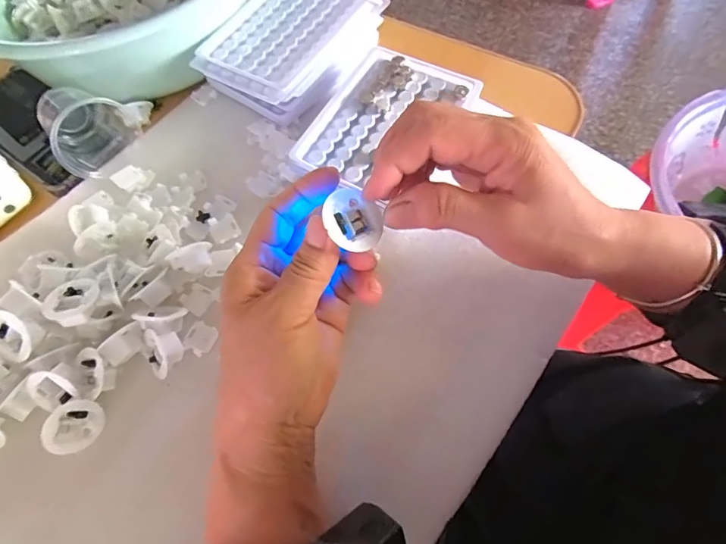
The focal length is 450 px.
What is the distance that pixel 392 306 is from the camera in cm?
30.2

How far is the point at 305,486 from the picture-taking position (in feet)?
0.735

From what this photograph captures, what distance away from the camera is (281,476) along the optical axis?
21.3 cm

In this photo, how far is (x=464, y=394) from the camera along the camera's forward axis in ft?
0.942

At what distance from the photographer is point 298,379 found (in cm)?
21.7

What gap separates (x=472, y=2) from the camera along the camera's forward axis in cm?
155.8

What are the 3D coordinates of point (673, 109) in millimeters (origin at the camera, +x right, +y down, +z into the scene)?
(878, -460, 1277)

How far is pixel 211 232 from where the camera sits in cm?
34.1

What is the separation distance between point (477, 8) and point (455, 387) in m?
1.619

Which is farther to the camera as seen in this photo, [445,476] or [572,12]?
[572,12]

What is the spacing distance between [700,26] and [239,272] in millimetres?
1821

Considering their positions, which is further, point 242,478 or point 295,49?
point 295,49

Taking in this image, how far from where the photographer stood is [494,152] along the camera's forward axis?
204 millimetres

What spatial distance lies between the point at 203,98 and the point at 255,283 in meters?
0.261

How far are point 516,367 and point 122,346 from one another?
0.254 m

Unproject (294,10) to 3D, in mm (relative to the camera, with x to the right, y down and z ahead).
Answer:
(-58, -219, 378)

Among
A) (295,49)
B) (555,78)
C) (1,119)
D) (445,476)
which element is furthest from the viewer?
(1,119)

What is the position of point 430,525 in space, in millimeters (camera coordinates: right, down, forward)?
(39, 145, 258)

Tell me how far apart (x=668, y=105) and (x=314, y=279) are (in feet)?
4.839

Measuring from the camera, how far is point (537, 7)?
151.7 cm

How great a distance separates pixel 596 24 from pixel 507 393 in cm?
161.0

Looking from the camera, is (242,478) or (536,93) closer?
(242,478)

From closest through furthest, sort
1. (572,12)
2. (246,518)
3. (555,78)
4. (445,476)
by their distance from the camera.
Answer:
(246,518) → (445,476) → (555,78) → (572,12)
